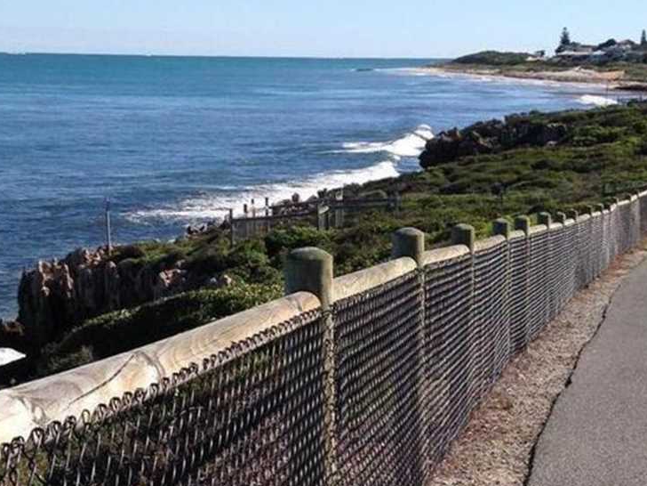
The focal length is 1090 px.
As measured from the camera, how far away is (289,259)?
442 centimetres

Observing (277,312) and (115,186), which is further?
(115,186)

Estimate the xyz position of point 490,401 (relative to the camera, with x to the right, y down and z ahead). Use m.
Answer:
(1.30, 1.24, 8.50)

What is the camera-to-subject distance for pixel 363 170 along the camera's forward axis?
2538 inches

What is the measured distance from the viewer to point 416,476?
20.0ft

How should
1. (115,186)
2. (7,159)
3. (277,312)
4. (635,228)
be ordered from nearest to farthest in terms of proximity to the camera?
1. (277,312)
2. (635,228)
3. (115,186)
4. (7,159)

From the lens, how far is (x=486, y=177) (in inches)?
1595

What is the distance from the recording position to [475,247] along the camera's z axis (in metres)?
7.88

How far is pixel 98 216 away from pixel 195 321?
32397mm

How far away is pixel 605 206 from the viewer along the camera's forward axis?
17555 millimetres

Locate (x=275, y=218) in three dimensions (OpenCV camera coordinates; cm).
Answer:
(-134, -69, 3083)

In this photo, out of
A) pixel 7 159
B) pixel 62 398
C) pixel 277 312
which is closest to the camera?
pixel 62 398

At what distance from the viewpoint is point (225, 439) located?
376 centimetres

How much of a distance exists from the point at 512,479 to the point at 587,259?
877 centimetres

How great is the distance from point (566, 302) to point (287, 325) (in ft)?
32.8

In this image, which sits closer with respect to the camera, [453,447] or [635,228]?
[453,447]

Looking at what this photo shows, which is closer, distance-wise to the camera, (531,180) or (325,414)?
(325,414)

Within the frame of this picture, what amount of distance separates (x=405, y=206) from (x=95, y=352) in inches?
744

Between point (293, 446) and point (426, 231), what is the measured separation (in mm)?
21387

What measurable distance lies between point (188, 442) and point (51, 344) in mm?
15559

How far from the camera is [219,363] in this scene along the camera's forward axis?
3460mm

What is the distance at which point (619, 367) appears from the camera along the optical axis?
985 centimetres

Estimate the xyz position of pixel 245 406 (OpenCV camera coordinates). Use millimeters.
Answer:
(-281, 590, 3949)
